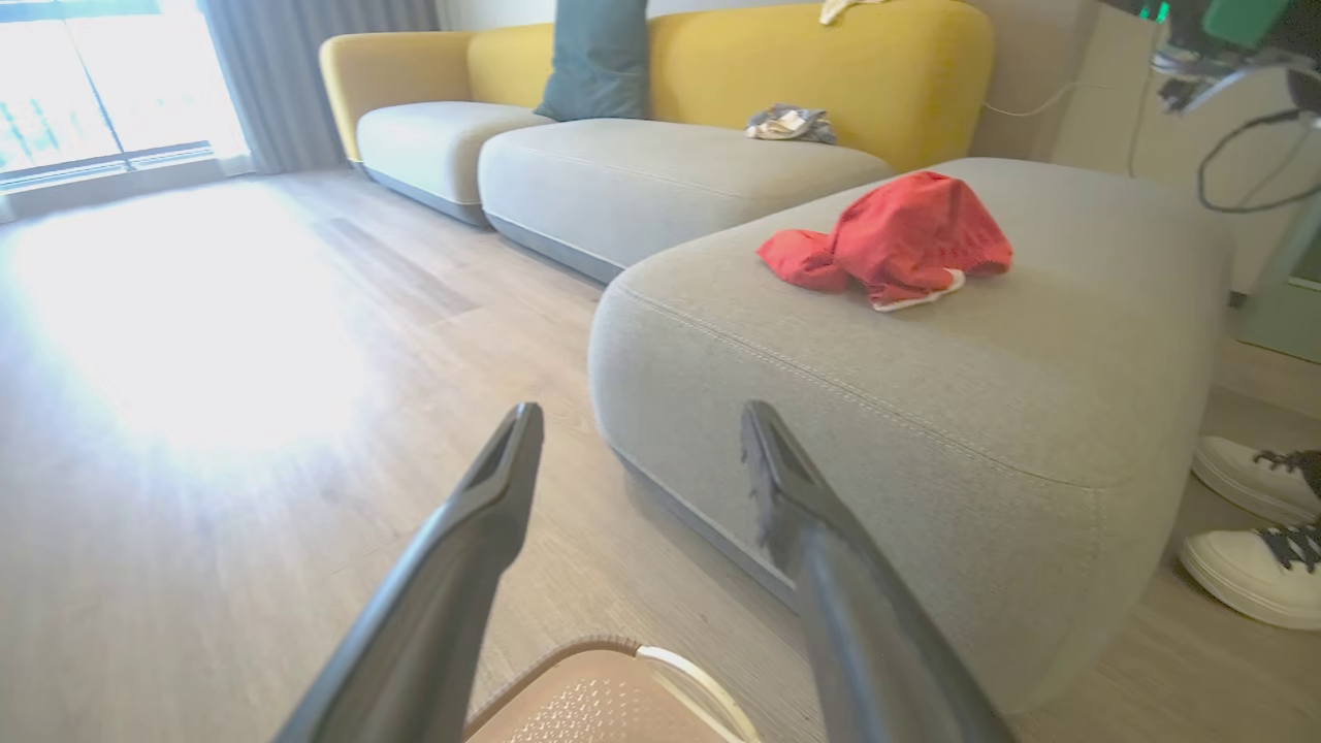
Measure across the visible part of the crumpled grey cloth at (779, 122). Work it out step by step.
True size ≈ 19.4 cm
Endpoints: (749, 120), (831, 126)
Size in pixels = √((831 - 749)² + (126 - 120)²) = 82 px
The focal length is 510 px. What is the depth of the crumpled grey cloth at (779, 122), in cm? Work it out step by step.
Distance from the camera = focal length · true size / size in pixels = 510 · 19.4 / 82 = 120.7 cm
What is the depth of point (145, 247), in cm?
174.6
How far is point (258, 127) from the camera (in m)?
2.594
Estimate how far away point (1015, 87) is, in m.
1.167
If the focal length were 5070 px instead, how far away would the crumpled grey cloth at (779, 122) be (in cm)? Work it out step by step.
Distance from the camera = focal length · true size / size in pixels = 5070 · 19.4 / 82 = 1199.5 cm
